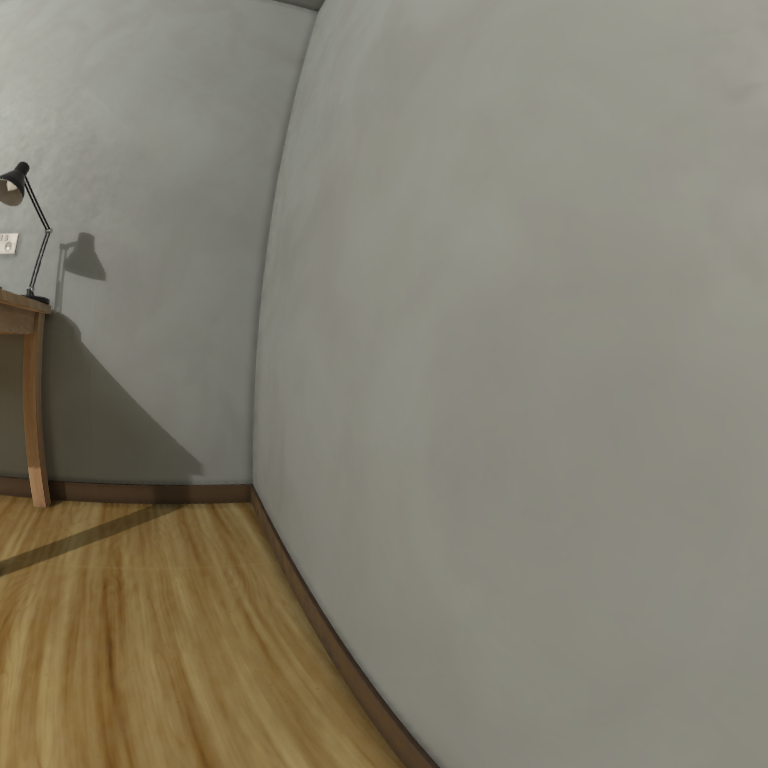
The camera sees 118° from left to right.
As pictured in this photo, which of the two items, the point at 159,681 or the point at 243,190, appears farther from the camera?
the point at 243,190

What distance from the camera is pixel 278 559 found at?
0.983 metres

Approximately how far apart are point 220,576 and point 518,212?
1.050m

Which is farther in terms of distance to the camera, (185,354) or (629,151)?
(185,354)

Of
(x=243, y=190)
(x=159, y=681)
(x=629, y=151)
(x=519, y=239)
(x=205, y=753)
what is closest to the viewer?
(x=629, y=151)

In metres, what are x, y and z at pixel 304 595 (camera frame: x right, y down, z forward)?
(-0.184, 0.490, 0.757)

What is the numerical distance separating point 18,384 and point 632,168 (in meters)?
1.736

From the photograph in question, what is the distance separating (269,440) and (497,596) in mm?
958

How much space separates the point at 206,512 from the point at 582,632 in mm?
1368

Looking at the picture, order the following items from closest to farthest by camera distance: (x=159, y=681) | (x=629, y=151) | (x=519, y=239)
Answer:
(x=629, y=151) < (x=519, y=239) < (x=159, y=681)

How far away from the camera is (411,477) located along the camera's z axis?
1.372ft

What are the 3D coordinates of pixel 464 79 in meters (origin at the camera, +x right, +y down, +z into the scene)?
(0.097, -0.365, 0.337)

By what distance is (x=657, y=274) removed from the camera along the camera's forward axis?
18.1 cm

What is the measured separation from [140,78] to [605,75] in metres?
1.837

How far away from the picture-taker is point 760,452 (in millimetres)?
122

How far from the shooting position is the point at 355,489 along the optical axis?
55.1cm

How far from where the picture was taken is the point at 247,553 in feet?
3.324

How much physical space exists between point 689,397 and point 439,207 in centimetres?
32.3

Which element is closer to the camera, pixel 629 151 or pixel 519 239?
pixel 629 151

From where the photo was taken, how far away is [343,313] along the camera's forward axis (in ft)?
2.026

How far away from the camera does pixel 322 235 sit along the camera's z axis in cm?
74.9

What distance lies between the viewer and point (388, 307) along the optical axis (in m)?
0.481

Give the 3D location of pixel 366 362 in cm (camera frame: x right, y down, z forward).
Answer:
(-2.5, -3.1, 53.2)
